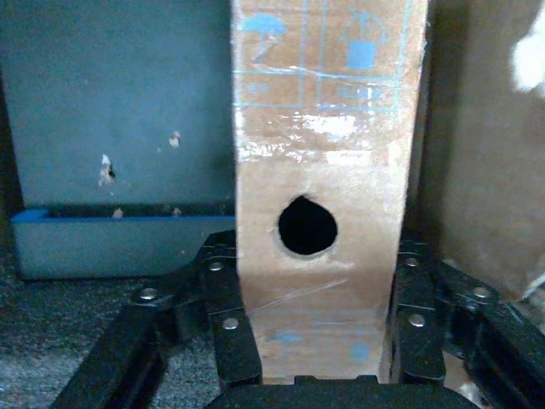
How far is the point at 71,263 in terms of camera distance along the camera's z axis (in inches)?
9.89

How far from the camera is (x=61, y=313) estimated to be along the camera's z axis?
221 mm

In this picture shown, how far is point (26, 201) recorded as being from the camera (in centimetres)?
25.8

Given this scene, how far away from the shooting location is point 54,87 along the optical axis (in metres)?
0.238

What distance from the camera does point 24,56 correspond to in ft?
0.762

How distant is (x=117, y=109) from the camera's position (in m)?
0.243

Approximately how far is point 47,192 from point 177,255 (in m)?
0.097

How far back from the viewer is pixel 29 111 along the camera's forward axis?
0.241m

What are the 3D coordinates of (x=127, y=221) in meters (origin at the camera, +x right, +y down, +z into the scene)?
(-0.095, 0.011, 0.249)

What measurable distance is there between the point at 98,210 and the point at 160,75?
10.1 centimetres

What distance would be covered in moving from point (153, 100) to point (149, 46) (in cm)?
3.3

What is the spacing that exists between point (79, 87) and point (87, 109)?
0.014 meters

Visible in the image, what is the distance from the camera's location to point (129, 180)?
0.841 feet

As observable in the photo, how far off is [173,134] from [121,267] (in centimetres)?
9.6

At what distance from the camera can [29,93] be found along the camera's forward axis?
0.238 m

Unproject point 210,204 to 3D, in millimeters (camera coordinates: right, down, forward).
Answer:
(-43, 0, 265)

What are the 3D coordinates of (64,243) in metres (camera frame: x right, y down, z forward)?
(-0.136, 0.025, 0.249)

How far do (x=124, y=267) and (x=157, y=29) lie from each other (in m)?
0.154
